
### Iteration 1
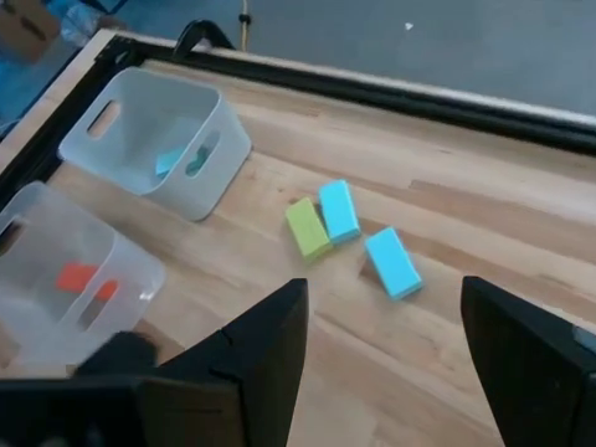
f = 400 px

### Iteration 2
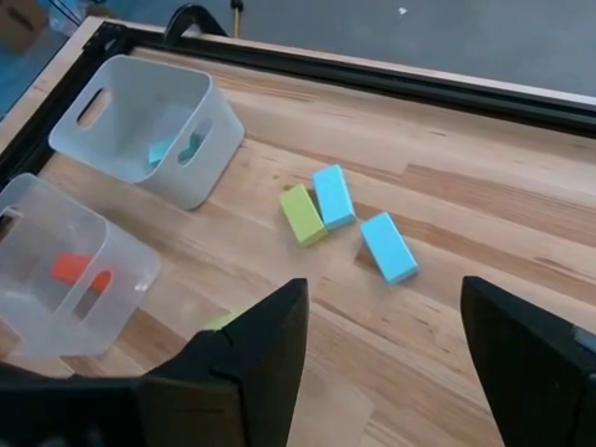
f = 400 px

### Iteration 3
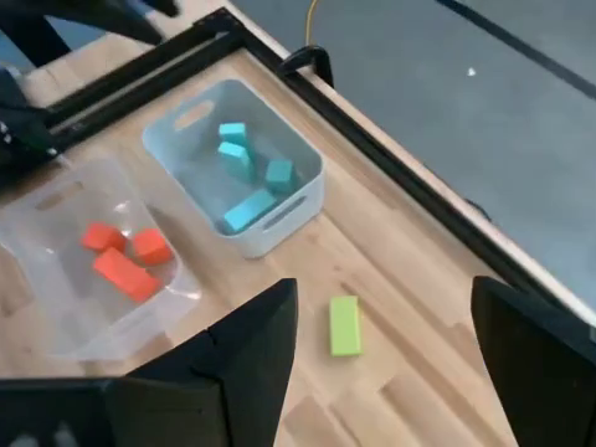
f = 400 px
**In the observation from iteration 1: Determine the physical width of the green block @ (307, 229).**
About 3.2 cm across.

